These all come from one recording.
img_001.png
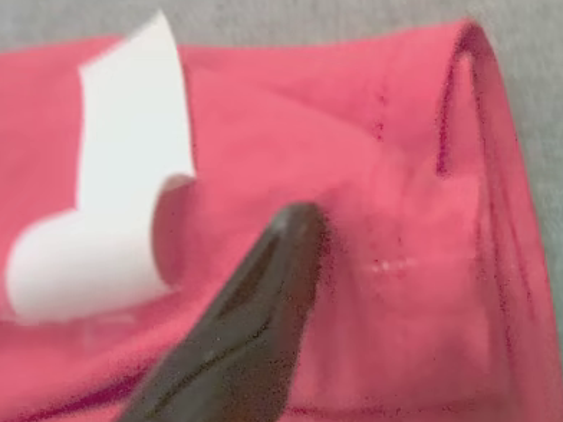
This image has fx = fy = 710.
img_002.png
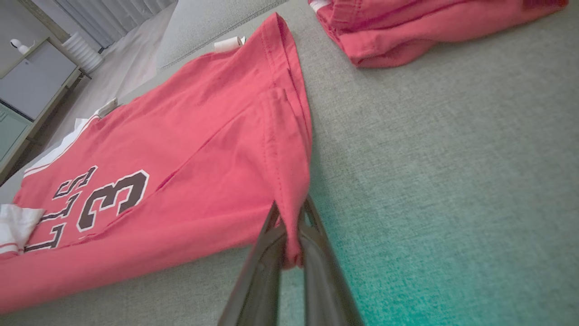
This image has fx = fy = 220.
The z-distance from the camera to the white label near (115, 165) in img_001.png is 13.7 cm.
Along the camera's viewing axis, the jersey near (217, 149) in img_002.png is 14.2 cm out.
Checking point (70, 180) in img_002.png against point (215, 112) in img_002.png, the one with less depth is point (215, 112) in img_002.png.
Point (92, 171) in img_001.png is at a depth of 13.8 cm.
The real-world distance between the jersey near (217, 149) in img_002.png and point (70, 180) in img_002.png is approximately 21.5 cm.
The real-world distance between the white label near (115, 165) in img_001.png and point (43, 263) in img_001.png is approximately 2.0 cm.
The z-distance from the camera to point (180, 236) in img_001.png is 12.5 cm.
